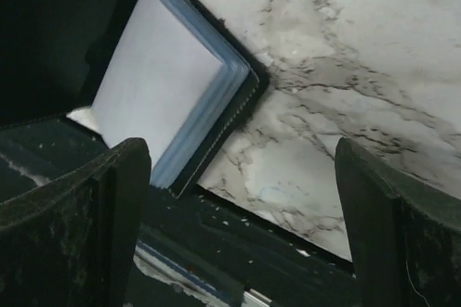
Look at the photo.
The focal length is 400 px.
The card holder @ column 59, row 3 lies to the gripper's left.
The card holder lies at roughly 17.1cm from the camera.
